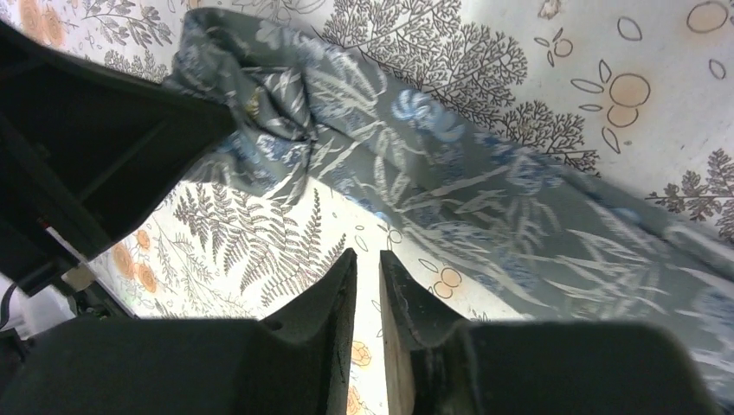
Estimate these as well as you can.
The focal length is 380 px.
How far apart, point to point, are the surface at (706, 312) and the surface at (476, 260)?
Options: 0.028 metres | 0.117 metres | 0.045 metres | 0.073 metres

0.073 metres

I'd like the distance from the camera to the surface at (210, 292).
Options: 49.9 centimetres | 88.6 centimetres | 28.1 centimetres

28.1 centimetres

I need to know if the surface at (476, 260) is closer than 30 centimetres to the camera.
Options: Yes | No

Yes

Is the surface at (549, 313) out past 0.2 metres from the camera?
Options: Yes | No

No

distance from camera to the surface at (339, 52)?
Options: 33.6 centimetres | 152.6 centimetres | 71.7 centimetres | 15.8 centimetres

15.8 centimetres

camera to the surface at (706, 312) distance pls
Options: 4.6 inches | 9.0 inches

4.6 inches

